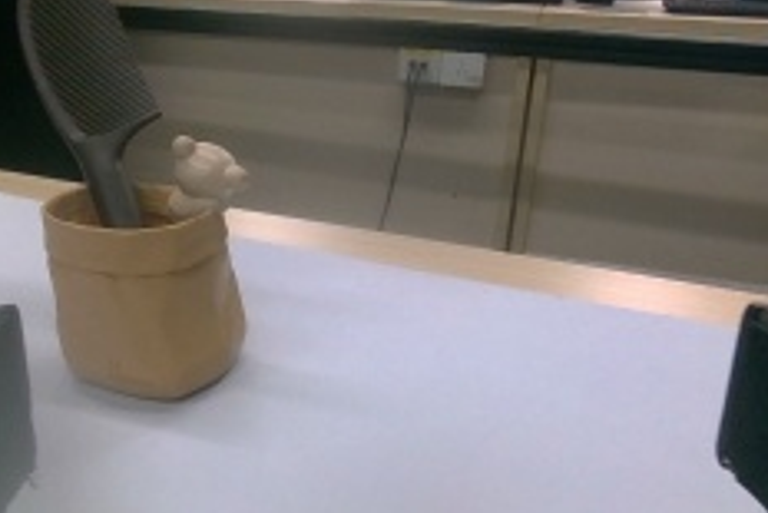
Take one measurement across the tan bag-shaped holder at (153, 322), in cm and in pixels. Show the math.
Real size ≈ 7.4 cm
Opposite edges: (57, 302), (231, 278)
Size in pixels = sqrt((231 - 57)^2 + (302 - 278)^2) = 176 px
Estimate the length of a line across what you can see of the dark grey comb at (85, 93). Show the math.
Real size ≈ 4.6 cm
Opposite edges: (47, 108), (140, 73)
Size in pixels = sqrt((140 - 47)^2 + (108 - 73)^2) = 99 px
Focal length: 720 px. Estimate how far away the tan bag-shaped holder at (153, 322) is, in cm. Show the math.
Distance from the camera = focal length * real size / size in pixels = 720 * 7.4 / 176 = 30.3 cm
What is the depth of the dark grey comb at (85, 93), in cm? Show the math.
Distance from the camera = focal length * real size / size in pixels = 720 * 4.6 / 99 = 33.5 cm
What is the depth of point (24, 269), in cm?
42.9
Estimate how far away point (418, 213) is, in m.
1.607
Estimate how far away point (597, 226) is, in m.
1.488
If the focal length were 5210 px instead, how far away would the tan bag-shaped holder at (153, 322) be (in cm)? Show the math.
Distance from the camera = focal length * real size / size in pixels = 5210 * 7.4 / 176 = 219.1 cm
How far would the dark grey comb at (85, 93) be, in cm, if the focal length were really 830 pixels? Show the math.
Distance from the camera = focal length * real size / size in pixels = 830 * 4.6 / 99 = 38.6 cm
